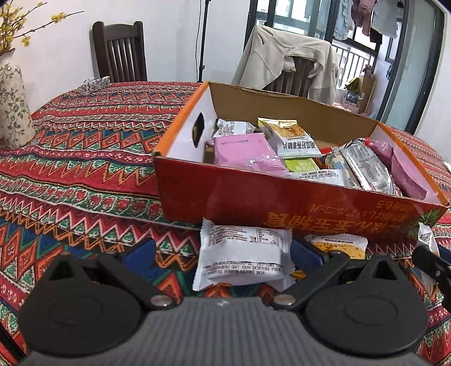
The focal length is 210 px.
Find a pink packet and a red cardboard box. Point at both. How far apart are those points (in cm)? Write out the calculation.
Pink packet: pixel (249, 151), depth ≈ 21.8 cm
Red cardboard box: pixel (196, 189), depth ≈ 15.4 cm
Gap across the image ≈ 6.1 cm
Depth gap = 21.8 − 15.4 = 6.4 cm
Distance = √(gap across the image² + depth gap²) = √(6.1² + 6.4²) = 8.8 cm
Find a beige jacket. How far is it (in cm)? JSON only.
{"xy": [270, 50], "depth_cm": 89.7}
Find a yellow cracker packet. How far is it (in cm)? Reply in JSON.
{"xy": [349, 244], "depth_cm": 15.5}
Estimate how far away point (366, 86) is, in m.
2.81
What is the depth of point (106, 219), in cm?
17.7
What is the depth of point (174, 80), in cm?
162.0
